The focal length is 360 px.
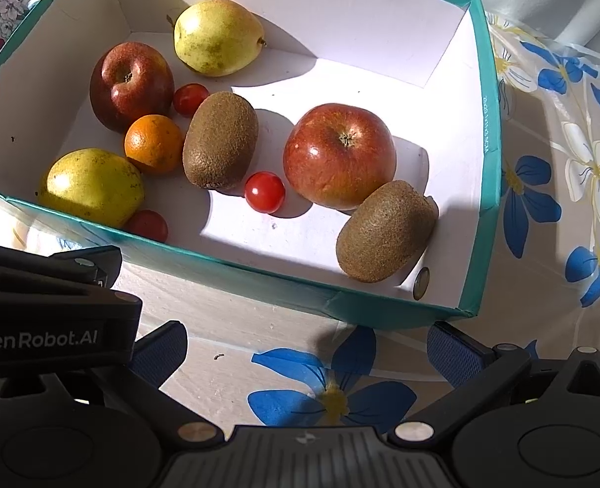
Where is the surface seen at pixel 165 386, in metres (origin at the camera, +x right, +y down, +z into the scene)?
(-0.086, 0.091, 0.213)

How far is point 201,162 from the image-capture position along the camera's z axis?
214mm

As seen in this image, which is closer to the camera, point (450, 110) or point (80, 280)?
point (80, 280)

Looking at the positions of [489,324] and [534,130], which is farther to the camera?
[534,130]

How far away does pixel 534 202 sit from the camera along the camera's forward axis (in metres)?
0.262

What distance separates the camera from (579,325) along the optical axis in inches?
9.26

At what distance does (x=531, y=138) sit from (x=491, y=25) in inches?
5.66

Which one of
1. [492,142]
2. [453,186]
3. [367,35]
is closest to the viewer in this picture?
[492,142]

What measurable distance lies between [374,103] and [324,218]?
4.19 inches

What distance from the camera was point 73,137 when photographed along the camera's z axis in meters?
0.253

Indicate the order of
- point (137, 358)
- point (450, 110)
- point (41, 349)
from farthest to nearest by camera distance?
point (450, 110)
point (137, 358)
point (41, 349)

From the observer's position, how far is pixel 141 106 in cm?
22.3

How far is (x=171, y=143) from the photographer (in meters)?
0.221

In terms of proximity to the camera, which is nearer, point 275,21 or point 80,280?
point 80,280

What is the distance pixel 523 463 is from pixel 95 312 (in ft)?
0.302

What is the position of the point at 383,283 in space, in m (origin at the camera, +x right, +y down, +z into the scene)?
(0.053, 0.025, 0.230)

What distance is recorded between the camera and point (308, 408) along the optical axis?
0.707 feet

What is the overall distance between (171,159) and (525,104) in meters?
0.316

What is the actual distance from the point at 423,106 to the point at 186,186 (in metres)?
0.196

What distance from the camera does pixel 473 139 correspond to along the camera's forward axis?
0.172 metres

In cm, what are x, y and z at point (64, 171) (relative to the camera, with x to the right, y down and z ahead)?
(-13.7, -4.1, 18.1)

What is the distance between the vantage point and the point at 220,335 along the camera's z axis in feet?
0.735

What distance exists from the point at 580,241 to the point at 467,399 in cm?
28.8
